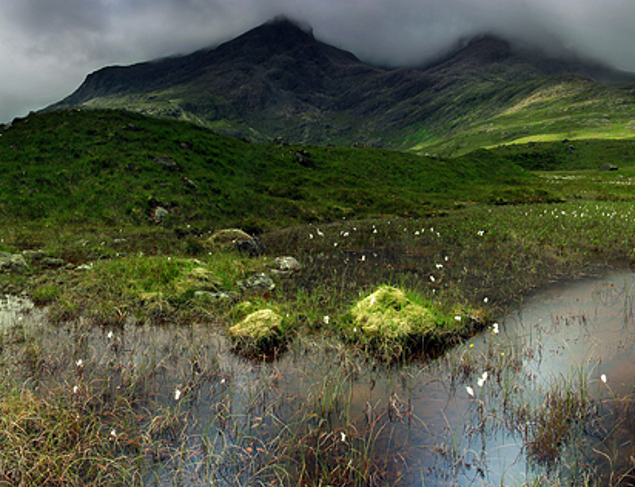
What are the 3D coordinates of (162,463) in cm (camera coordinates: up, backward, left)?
(-323, -802, 225)

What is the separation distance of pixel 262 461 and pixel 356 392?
282 cm

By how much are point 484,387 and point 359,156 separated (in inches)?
1840

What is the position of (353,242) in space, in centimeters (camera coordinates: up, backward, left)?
(14, -2683, -210)

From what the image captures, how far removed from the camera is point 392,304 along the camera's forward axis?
1347 cm

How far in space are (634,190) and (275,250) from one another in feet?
164

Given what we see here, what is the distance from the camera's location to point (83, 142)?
1527 inches

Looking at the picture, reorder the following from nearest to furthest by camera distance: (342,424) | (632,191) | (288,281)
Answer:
(342,424) < (288,281) < (632,191)

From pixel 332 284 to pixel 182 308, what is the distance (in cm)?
533

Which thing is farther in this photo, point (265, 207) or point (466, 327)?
point (265, 207)

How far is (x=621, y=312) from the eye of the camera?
1447 cm

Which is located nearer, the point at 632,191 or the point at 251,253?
the point at 251,253

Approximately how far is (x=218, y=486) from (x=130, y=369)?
4.76 m

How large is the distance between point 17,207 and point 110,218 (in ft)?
16.5

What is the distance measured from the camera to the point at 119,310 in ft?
50.0

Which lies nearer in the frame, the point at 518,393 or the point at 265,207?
the point at 518,393

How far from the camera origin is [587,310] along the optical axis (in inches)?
582

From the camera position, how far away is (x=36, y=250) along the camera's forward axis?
74.0 feet

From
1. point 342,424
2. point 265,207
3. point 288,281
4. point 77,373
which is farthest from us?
point 265,207

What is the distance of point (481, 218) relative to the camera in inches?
1387

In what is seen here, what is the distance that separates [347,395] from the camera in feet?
33.1

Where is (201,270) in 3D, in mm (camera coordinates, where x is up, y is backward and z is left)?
(-864, -18175, 3993)

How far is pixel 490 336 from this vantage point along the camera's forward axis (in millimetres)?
13069
